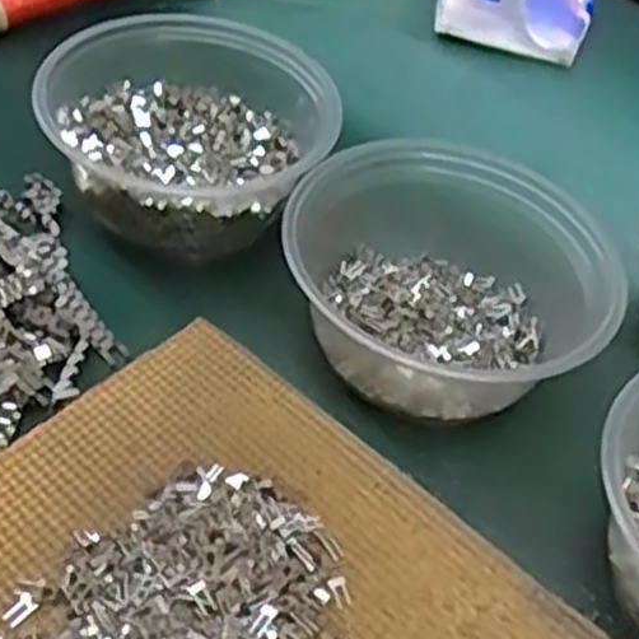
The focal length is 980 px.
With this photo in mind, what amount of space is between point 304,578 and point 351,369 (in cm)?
9.5

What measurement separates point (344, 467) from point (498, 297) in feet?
0.393

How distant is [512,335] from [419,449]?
0.067 m

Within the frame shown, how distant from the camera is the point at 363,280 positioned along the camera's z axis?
0.434 m

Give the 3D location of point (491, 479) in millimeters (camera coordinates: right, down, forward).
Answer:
(68, 63, 396)

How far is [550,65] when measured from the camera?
0.619 metres

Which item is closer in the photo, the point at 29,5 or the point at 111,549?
the point at 111,549

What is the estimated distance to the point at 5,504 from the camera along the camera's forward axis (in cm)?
33.9

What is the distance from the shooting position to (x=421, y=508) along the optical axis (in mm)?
368

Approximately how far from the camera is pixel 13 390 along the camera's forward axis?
36.8 centimetres

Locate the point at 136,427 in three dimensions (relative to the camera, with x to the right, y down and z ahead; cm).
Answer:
(-6.9, 4.1, 37.1)

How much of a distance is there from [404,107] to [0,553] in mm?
359

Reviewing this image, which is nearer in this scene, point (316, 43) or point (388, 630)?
point (388, 630)

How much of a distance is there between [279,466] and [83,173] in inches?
6.48

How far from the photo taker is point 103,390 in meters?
0.381

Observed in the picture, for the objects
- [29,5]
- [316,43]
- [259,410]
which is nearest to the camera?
[259,410]

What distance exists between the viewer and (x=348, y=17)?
622mm

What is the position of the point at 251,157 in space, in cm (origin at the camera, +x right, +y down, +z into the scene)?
(-3.3, -7.9, 47.0)

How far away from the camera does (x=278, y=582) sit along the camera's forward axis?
0.329 metres

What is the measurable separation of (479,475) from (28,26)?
35.5 centimetres

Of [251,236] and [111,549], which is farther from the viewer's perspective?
[251,236]

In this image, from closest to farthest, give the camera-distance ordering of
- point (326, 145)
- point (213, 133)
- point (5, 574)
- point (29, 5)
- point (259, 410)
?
point (5, 574) → point (259, 410) → point (326, 145) → point (213, 133) → point (29, 5)

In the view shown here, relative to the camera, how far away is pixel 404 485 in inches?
14.71
